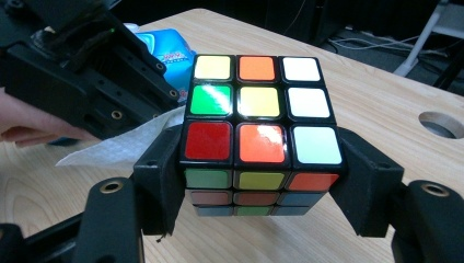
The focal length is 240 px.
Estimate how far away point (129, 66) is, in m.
0.141
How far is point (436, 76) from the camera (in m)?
1.470
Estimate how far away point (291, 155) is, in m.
0.071
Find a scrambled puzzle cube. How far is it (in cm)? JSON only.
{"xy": [263, 162], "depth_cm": 6.9}
